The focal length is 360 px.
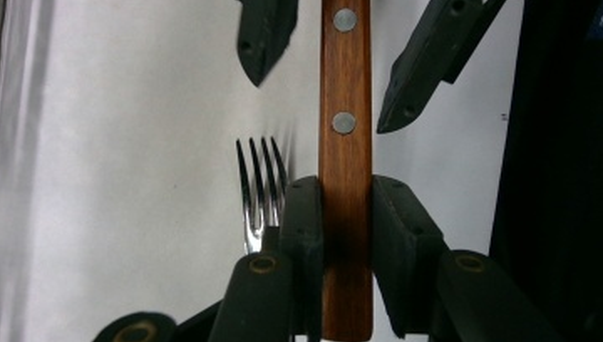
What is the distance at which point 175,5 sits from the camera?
0.176 meters

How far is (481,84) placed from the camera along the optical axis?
0.155 meters

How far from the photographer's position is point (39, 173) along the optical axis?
18.1 cm

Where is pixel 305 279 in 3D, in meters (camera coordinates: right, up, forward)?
(0.001, -0.020, 0.068)

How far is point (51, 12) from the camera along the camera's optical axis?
184 millimetres

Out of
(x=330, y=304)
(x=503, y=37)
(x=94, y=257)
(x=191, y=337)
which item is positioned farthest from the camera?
(x=94, y=257)

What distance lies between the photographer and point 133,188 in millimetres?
174

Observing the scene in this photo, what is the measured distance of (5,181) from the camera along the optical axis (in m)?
0.183

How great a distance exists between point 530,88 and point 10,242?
25.9 cm

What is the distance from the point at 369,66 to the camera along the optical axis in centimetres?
8.6

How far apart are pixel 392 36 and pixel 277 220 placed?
0.097 m

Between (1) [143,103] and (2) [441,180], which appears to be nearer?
(2) [441,180]

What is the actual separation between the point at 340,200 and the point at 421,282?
27mm

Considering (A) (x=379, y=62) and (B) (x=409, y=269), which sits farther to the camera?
(A) (x=379, y=62)

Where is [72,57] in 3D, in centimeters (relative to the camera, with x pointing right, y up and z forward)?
(-11.1, 5.5, 18.1)

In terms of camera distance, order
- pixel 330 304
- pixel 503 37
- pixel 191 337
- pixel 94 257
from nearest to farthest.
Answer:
pixel 191 337 → pixel 330 304 → pixel 503 37 → pixel 94 257

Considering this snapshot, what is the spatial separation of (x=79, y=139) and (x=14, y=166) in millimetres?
37

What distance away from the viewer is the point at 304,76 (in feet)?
0.544

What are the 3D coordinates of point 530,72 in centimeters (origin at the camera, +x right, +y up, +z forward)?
(10.5, 4.5, 16.3)

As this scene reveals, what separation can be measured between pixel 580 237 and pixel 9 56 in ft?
0.950

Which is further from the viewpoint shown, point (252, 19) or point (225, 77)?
point (225, 77)

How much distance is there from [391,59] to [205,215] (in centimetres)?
11.0

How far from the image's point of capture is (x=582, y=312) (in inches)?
6.50
